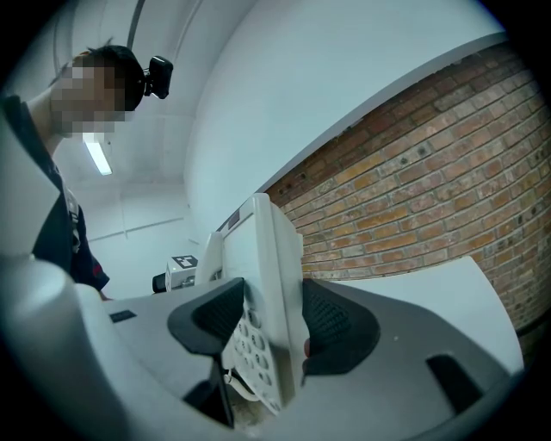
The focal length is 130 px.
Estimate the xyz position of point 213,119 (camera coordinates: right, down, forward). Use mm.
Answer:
(-624, -980, 1047)

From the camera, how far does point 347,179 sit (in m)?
0.539

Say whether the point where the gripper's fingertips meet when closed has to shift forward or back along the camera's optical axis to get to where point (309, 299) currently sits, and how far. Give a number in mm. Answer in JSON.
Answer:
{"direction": "back", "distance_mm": 27}

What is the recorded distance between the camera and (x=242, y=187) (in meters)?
0.897

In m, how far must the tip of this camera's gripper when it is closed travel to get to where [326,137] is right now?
0.580

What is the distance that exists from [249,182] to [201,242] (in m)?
2.152

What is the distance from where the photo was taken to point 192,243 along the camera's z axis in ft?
7.947

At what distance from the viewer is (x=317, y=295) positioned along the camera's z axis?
0.072 m

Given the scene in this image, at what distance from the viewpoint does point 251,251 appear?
9.2 centimetres

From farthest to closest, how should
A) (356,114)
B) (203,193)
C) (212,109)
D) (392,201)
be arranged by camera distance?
(203,193), (212,109), (392,201), (356,114)

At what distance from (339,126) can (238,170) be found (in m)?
0.688

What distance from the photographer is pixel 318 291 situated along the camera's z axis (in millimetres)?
72

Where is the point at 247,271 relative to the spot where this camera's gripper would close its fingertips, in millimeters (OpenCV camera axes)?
(-15, -11, -12)

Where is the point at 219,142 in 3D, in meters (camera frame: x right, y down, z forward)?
(-0.493, -0.664, 1.012)

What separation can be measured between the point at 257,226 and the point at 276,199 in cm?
80.6

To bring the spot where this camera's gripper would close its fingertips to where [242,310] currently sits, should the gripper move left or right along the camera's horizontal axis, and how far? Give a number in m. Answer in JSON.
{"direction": "left", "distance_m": 0.021}

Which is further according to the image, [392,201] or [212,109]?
[212,109]

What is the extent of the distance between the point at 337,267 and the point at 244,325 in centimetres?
69.5

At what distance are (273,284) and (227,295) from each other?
0.030 metres

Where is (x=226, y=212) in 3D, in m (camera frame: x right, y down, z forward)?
(-0.457, -0.049, 1.177)

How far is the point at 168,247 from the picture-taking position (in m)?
2.091

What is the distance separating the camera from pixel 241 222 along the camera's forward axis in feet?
0.343

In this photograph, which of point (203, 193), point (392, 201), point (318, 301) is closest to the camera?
point (318, 301)

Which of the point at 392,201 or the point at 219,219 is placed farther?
the point at 219,219

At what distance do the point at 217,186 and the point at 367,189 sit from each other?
1.227m

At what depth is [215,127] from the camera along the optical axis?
40.28 inches

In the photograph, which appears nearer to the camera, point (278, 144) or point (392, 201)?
point (392, 201)
